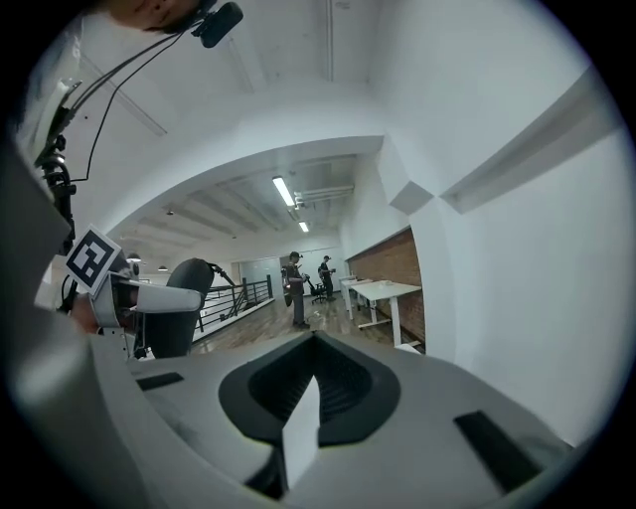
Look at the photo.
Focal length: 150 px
Estimate the extra distance from the camera to the surface at (370,324) compared with the surface at (388,196).
Answer: 3.0 feet.
Taking the surface at (250,123) as the reference, how far behind it is the surface at (313,223) in depth?
Answer: 14.7 feet behind.
At what distance from the camera does the surface at (347,143) appear?
Answer: 3.6 feet from the camera.
If I'm looking through this camera, how far away is the surface at (237,152)?
Answer: Somewhere near 3.5 feet.
From the camera's point of view, is the surface at (299,172) more than 4.4 feet away?
Answer: Yes
How distant is the surface at (370,324) from the surface at (388,196)?
Answer: approx 6.3 feet
How long would a straight line from the surface at (313,223) to the surface at (250,123) be?
Answer: Estimated: 14.8 feet.
